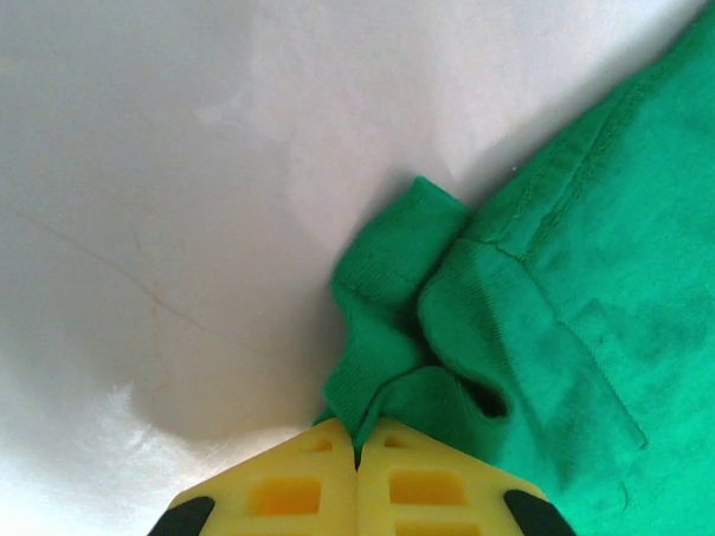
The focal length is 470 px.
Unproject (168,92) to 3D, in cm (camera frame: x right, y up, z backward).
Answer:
(-2.6, 2.4, -6.2)

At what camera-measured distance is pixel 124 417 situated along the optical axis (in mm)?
81

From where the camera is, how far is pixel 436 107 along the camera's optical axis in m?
0.079

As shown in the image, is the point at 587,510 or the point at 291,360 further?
the point at 587,510

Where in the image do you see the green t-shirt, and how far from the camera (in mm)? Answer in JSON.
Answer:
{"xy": [404, 318], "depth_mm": 92}

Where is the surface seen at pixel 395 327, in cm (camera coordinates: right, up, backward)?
(0.7, -1.1, -9.0)

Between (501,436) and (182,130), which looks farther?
(501,436)

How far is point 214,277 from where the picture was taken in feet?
0.251

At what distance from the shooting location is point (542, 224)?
0.096 meters

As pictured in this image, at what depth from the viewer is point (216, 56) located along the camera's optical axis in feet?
0.206

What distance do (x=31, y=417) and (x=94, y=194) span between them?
39 mm

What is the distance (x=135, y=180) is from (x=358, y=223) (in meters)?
0.036

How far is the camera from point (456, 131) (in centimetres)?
8.3

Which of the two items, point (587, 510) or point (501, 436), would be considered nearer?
point (501, 436)

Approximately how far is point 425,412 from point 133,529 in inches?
2.51

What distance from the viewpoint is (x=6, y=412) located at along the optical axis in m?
0.072

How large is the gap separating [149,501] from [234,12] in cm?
8.9

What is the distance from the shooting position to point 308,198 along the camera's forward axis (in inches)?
3.03
